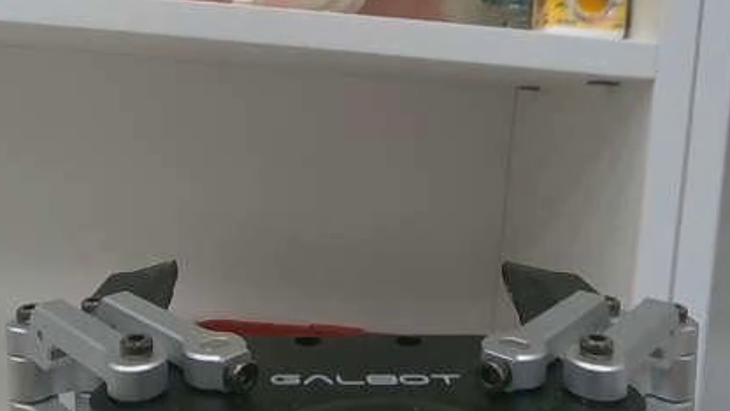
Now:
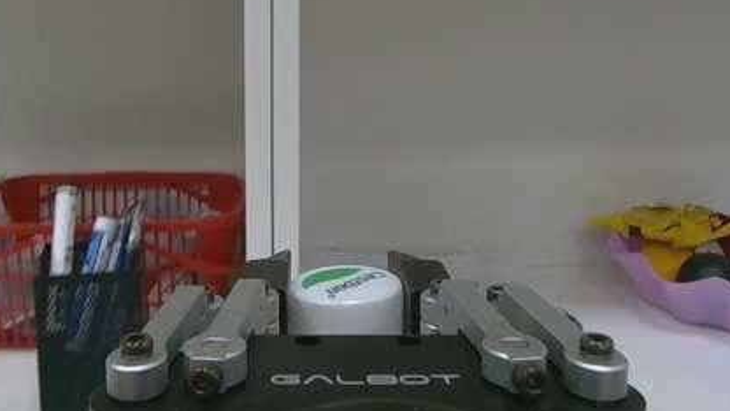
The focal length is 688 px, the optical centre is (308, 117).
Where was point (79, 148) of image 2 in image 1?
[283, 293]
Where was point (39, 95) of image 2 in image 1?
[243, 222]
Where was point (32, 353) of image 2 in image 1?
out of view
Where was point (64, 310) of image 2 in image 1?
out of view
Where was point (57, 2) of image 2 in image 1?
[280, 112]
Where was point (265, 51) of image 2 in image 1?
[669, 231]
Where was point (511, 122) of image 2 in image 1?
out of view
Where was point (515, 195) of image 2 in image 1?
out of view
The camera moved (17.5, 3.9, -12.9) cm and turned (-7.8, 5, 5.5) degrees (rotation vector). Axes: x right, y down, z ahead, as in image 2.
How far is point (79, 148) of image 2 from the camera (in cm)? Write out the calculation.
Match in image 1: (283, 293)
Lens distortion: small
Corrected for the turn = (283, 293) rotated by (7.8, -5, -5.5) degrees = (236, 201)
Disparity in x = 236 - 79 = 157 px
Pixels from centre = 236 - 308 = -72 px
Depth = (focal length * move right - pixels from centre * move ahead) / disparity = (688 * 17.5 - (-72) * (-12.9)) / 157 = (12040 - 928.8) / 157 = 11111.2 / 157 = 70.8 cm
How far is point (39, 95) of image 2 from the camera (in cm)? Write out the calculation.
Match in image 1: (243, 222)
Lens distortion: small
Corrected for the turn = (243, 222) rotated by (7.8, -5, -5.5) degrees = (189, 137)
Disparity in x = 189 - 39 = 150 px
Pixels from centre = 189 - 308 = -119 px
Depth = (focal length * move right - pixels from centre * move ahead) / disparity = (688 * 17.5 - (-119) * (-12.9)) / 150 = (12040 - 1535.1) / 150 = 10504.9 / 150 = 70.0 cm
